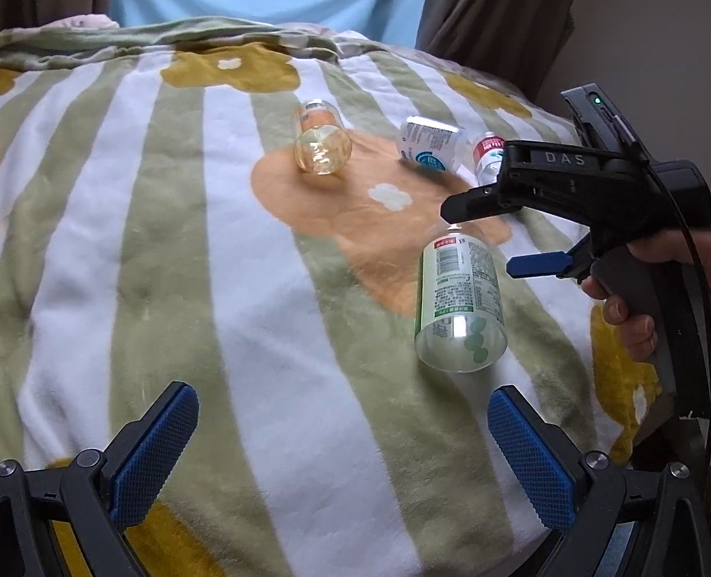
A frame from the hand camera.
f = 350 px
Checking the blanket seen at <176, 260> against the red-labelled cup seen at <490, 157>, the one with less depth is the blanket.
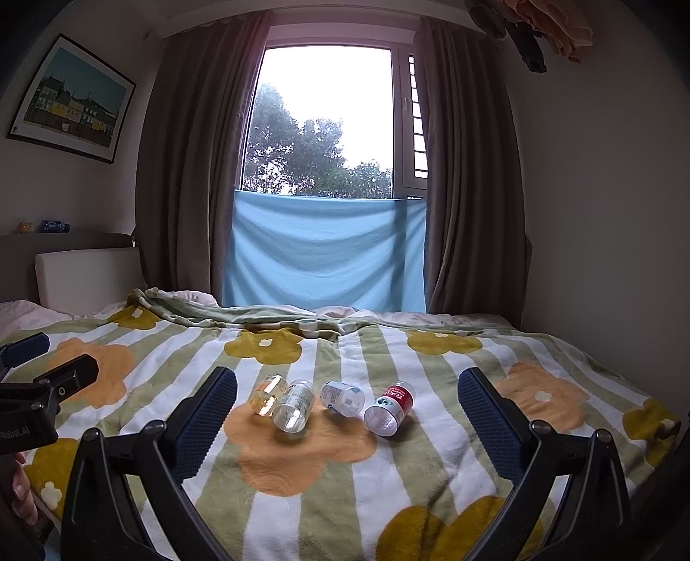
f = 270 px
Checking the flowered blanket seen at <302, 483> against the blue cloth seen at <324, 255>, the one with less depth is the flowered blanket.
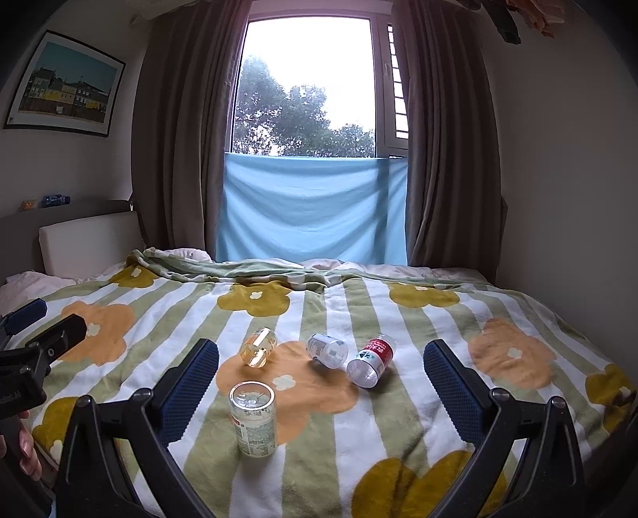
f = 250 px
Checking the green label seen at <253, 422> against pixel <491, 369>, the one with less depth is the green label seen at <253, 422>.
